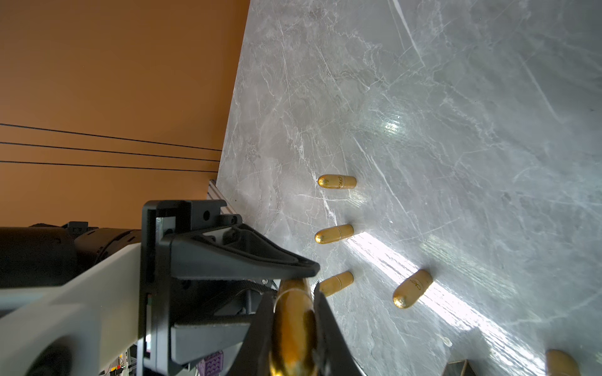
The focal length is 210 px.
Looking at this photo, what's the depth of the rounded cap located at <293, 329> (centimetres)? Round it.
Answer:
Approximately 7 centimetres
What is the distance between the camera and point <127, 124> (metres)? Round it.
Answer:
Approximately 0.53 metres
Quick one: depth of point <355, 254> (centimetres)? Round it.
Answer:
Approximately 31 centimetres
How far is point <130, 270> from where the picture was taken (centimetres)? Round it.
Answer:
Approximately 12 centimetres
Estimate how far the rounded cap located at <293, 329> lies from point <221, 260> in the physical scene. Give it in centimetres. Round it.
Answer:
Approximately 6 centimetres
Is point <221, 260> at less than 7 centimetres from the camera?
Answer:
No
